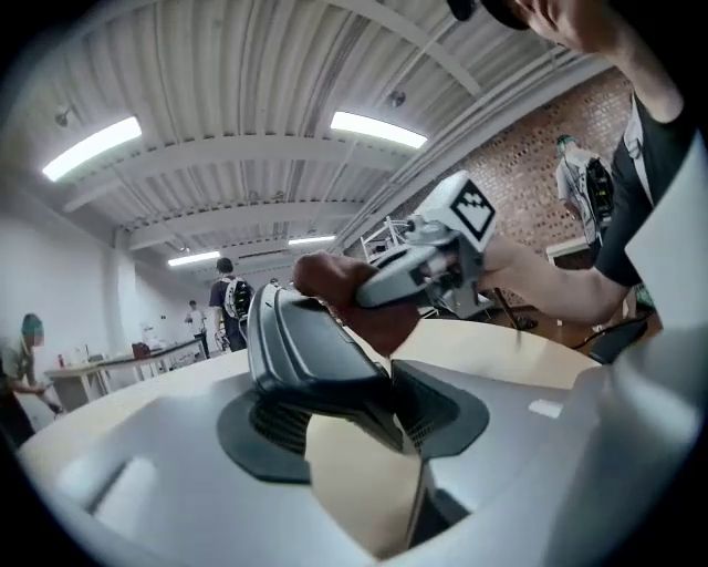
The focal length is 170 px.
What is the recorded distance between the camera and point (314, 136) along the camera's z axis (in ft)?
6.063

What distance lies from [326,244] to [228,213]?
2.682 m

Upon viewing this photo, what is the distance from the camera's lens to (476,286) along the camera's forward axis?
172mm

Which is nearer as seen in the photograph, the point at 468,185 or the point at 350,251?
the point at 468,185

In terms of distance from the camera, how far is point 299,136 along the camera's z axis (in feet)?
5.785

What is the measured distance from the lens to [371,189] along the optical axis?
11.482ft

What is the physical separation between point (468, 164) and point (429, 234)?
289.9 centimetres

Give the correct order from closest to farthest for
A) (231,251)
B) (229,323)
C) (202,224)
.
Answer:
(229,323)
(202,224)
(231,251)

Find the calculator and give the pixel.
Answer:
[304, 344]

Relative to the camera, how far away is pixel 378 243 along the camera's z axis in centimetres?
352.2

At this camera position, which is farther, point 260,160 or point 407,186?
point 407,186

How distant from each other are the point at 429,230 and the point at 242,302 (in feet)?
6.349

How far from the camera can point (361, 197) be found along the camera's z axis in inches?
147.80

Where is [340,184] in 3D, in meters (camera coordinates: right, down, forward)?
(-0.239, -1.918, 3.067)

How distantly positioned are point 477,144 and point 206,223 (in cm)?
464.7

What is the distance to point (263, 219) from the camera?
299.4cm

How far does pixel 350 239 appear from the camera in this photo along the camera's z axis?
4.609 metres

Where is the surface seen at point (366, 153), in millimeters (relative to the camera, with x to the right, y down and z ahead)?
(231, -2011, 2267)
